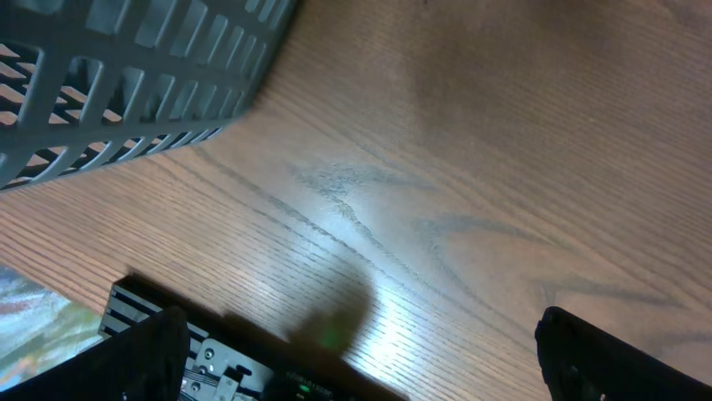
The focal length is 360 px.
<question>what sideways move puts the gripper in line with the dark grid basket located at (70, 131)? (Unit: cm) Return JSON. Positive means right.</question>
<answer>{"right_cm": -11}</answer>
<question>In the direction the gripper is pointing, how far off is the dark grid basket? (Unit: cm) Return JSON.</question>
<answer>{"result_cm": 7}</answer>
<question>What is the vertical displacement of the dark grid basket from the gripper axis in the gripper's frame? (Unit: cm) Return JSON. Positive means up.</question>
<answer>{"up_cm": 3}</answer>
